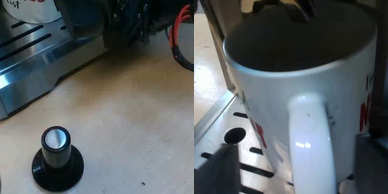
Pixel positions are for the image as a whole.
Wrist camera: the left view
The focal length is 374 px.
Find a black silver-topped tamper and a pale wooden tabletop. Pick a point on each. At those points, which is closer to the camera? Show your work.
Black silver-topped tamper: pixel (56, 159), depth: about 31.8 cm
Pale wooden tabletop: pixel (154, 102), depth: about 41.6 cm
Compare the depths: 31.8 < 41.6
Closer to the camera: black silver-topped tamper
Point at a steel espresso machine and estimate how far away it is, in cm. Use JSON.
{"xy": [17, 71], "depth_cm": 36.3}
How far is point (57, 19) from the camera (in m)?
0.405
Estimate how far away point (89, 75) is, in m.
0.431
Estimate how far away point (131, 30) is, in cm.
28.3
